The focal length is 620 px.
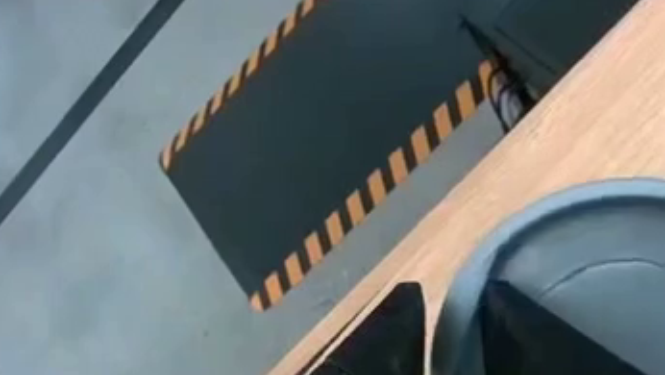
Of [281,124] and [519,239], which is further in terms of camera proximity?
[281,124]

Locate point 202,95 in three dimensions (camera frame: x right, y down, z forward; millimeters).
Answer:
(-317, -228, 1583)

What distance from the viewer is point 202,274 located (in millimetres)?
1469

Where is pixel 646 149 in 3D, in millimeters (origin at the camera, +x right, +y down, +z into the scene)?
(90, -11, 170)

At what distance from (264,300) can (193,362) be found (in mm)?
230

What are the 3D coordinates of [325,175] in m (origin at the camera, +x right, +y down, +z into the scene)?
(-0.011, -0.024, 1.353)

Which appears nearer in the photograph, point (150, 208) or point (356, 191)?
point (356, 191)

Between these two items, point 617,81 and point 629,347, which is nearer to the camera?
point 629,347

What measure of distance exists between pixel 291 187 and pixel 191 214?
0.279m

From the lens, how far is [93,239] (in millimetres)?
1649

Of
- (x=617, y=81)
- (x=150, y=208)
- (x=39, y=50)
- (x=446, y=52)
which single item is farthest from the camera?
(x=39, y=50)

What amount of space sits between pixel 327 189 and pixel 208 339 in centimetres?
43.9

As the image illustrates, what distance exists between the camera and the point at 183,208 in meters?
1.536

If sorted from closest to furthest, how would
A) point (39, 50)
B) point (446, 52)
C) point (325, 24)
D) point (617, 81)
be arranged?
point (617, 81)
point (446, 52)
point (325, 24)
point (39, 50)

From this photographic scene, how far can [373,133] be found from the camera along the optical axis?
1.320 meters

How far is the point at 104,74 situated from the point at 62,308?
0.633 metres

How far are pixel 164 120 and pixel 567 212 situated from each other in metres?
1.606

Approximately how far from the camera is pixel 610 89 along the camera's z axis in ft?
0.585

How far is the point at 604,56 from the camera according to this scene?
18.1 cm

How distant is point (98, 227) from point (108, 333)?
0.272 meters

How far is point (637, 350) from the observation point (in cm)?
9.2

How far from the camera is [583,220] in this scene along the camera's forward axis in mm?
98

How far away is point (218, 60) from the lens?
1.584m
